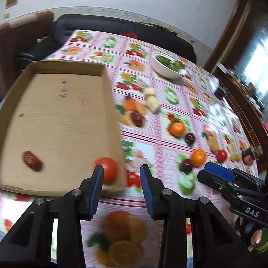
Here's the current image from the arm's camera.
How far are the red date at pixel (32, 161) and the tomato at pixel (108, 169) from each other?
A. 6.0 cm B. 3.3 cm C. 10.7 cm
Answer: C. 10.7 cm
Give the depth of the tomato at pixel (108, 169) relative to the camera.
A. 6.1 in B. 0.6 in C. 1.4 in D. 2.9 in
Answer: A. 6.1 in
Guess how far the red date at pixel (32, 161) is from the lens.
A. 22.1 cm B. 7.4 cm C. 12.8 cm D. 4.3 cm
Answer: C. 12.8 cm
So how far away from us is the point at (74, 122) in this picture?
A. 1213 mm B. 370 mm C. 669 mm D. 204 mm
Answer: D. 204 mm
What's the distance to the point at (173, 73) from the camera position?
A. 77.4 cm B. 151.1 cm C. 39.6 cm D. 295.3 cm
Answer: C. 39.6 cm
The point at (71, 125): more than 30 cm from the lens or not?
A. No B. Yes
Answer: A. No
